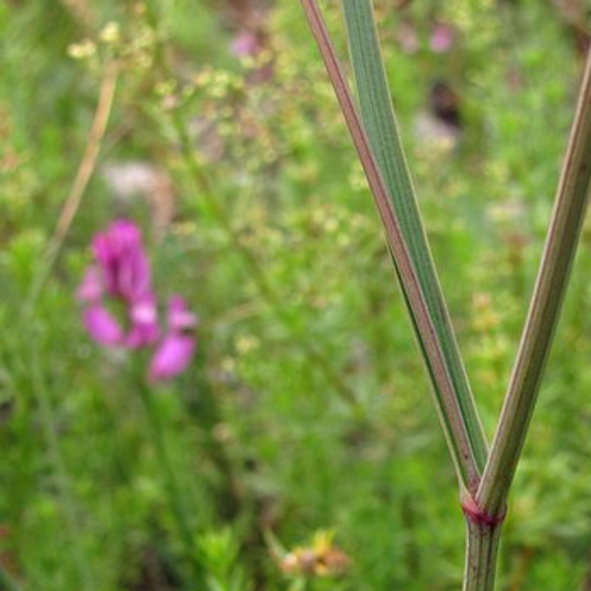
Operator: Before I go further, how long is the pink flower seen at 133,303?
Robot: Approx. 1.1 inches.
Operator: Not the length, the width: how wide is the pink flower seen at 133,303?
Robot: Approx. 0.7 inches.
